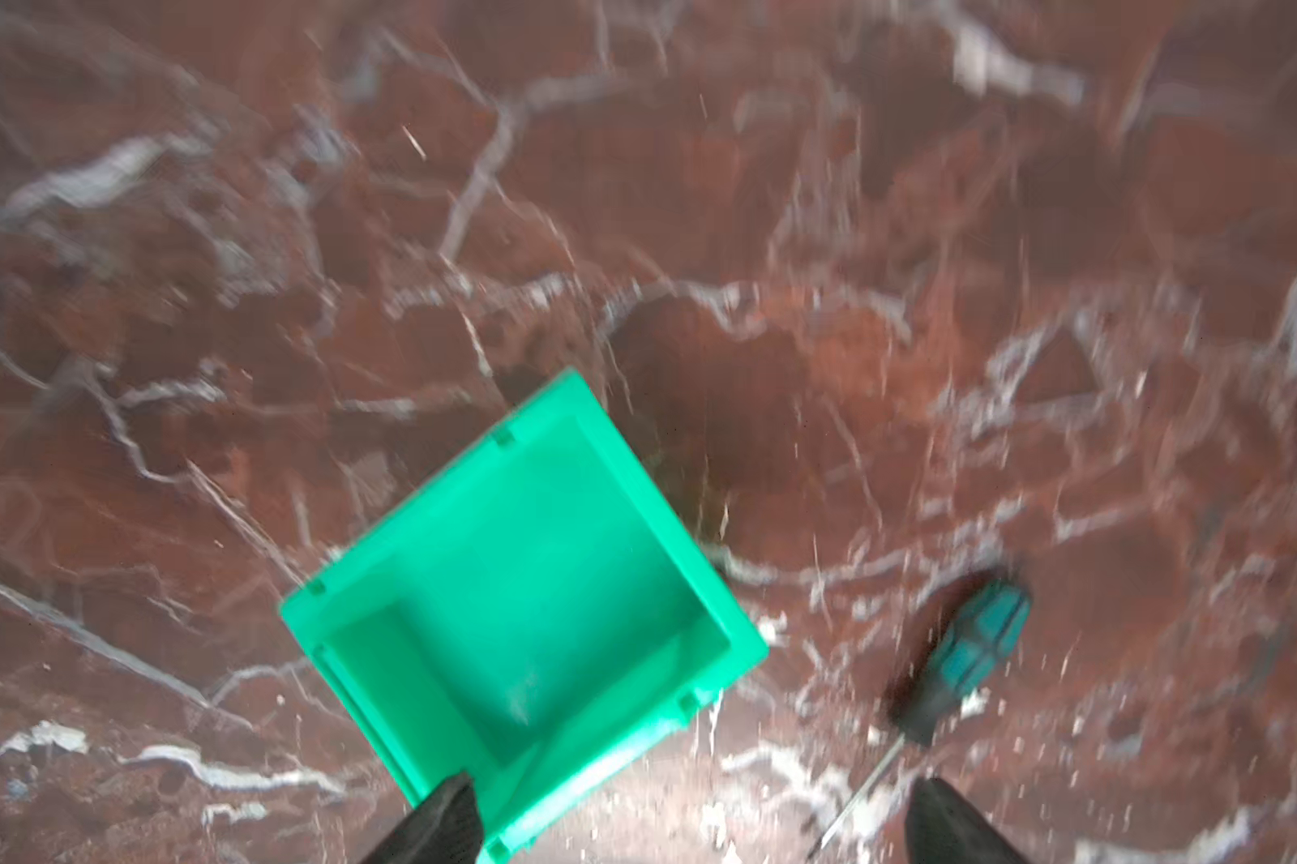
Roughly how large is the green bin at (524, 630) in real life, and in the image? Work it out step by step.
True size ≈ 12.1 cm
Edges: (418, 490), (628, 761)
Size in pixels = √((628 - 418)² + (761 - 490)²) = 343 px
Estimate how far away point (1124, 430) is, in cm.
26.4
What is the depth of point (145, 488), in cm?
29.0
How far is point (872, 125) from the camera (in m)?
0.266
